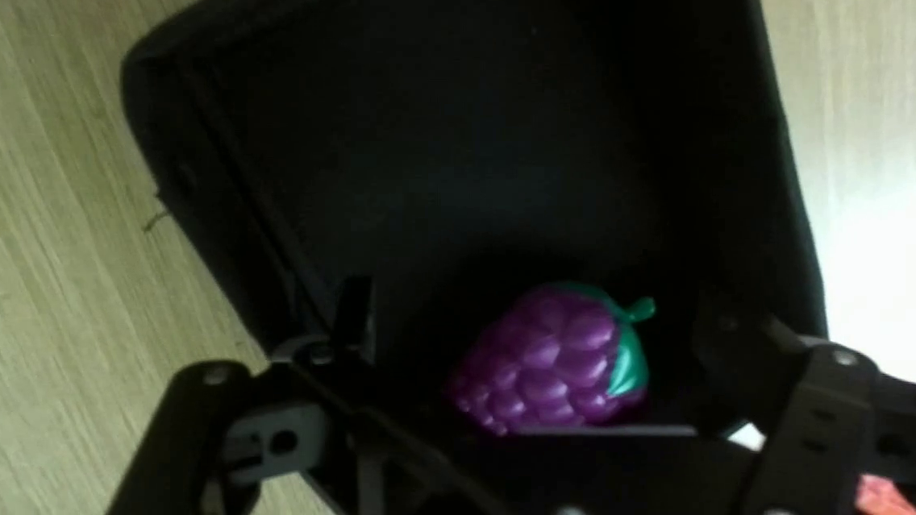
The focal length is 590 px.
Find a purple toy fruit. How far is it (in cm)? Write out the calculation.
Location: (551, 372)
Edge pixels: (458, 367), (640, 347)
Size in pixels = √((640 - 458)² + (367 - 347)²) = 183 px
Actual size ≈ 5.7 cm
Distance = focal length × actual size / size in pixels = 590 × 5.7 / 183 = 18.4 cm
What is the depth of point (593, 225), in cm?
21.6
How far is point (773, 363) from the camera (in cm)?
12.7
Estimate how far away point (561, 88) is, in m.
0.197
